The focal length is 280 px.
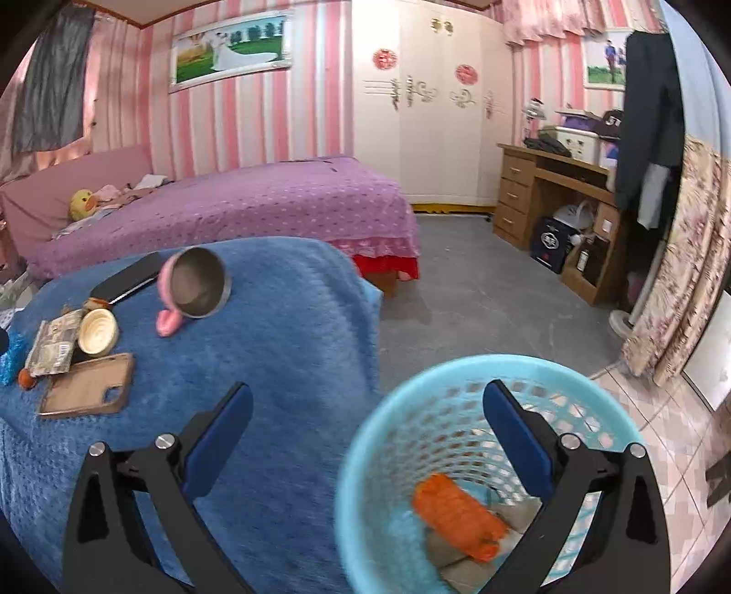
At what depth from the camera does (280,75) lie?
204.1 cm

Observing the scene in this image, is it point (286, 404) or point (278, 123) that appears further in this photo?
point (278, 123)

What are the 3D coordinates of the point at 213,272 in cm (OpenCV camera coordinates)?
(-18.3, -3.3, 30.0)

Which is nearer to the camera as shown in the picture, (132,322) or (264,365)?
(264,365)

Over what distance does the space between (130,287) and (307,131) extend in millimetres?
2715

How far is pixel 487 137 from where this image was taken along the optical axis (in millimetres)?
2165

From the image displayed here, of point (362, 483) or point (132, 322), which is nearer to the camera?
point (362, 483)

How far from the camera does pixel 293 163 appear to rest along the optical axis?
1.96m

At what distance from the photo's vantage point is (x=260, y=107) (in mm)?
2193

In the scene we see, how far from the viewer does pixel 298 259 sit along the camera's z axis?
1.247 ft

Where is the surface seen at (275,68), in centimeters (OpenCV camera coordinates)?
(-90.1, -228.8, 197.3)

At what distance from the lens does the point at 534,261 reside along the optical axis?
1658mm

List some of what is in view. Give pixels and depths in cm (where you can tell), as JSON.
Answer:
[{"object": "orange wrapper", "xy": [457, 512]}, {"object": "light blue basket", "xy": [379, 439], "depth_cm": 17.6}, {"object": "wooden desk", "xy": [548, 197], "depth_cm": 156.9}, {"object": "flowered curtain", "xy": [685, 256]}]

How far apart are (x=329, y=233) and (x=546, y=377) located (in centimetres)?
88.8

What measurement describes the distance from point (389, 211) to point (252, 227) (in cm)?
50.0

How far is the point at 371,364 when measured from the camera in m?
0.36

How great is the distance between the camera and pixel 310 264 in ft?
1.26

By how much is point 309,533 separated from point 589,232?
1.90 m
